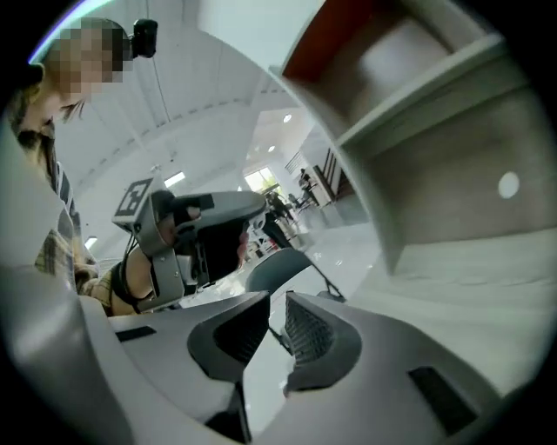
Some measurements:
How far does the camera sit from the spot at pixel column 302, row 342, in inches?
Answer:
The camera is 3.0 in from the spot at pixel column 302, row 342.
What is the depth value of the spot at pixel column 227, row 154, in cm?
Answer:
I'd estimate 279.2 cm.
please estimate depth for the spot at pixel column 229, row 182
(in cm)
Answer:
It's about 365.4 cm away.
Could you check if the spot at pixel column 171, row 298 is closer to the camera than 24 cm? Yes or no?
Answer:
yes
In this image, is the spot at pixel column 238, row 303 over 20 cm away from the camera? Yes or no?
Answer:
no
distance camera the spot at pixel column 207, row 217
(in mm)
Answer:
130 mm, roughly.
